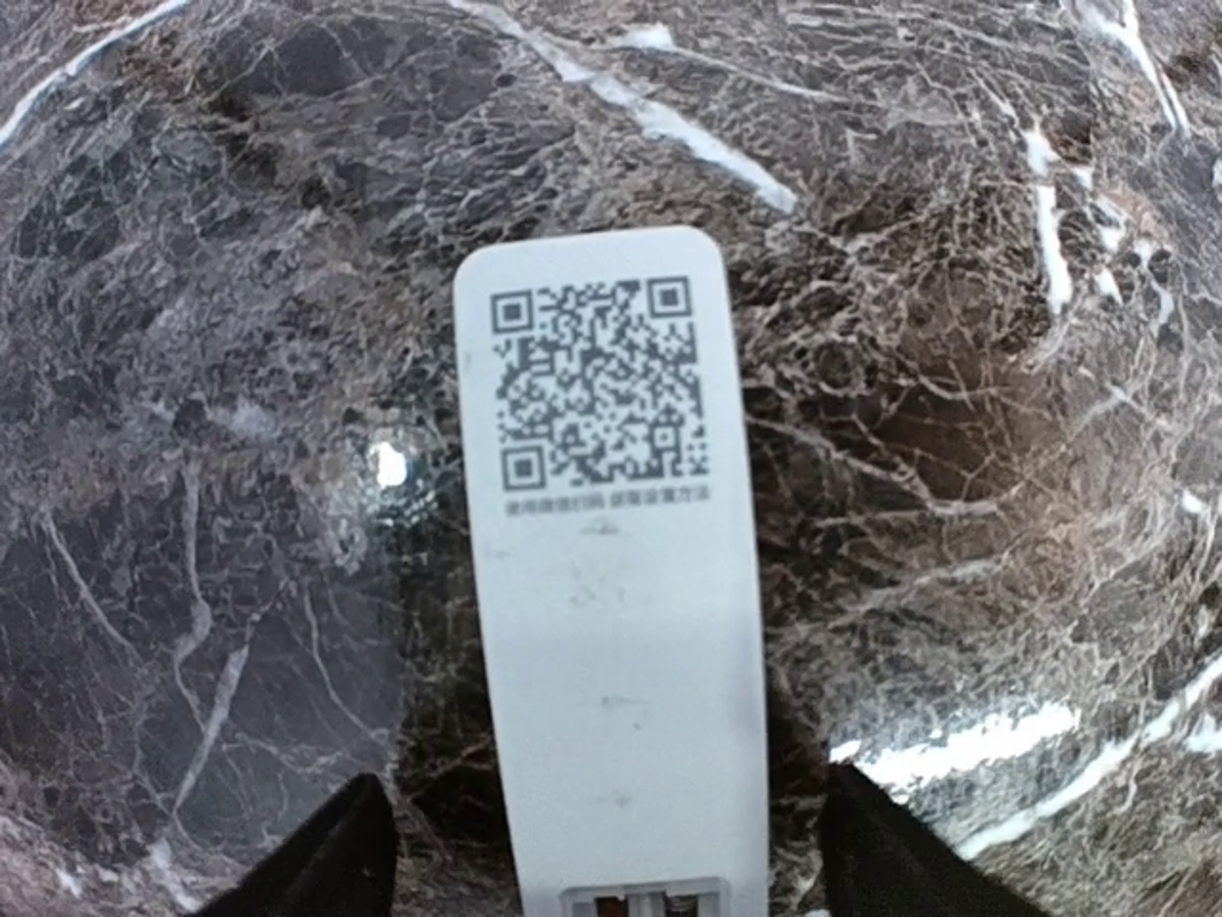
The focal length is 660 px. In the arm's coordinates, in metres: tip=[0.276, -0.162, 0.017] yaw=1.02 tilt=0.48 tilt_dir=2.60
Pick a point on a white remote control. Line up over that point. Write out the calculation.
White remote control: at (600, 392)
Spot straight below the gripper: (610, 807)
Gap right in the image ≈ 0.000 m
Gap up in the image ≈ 0.061 m
Image right, in the arm's axes = (cos(yaw), sin(yaw)) = (cos(1.02), sin(1.02)) = (0.523, 0.852)
Image up, in the arm's axes = (-sin(yaw), cos(yaw)) = (-0.852, 0.523)
Move = gap right × image right + gap up × image up = 0.000 × (0.523, 0.852) + 0.061 × (-0.852, 0.523) = (-0.052, 0.032) m
Goal = tip + move = (0.276, -0.162) + (-0.052, 0.032) = (0.224, -0.130) m
Length of the move = √((-0.052)² + 0.032²) = 0.061 m
Lined up already (within 0.02 m)? 0.061 ≥ 0.02, so no
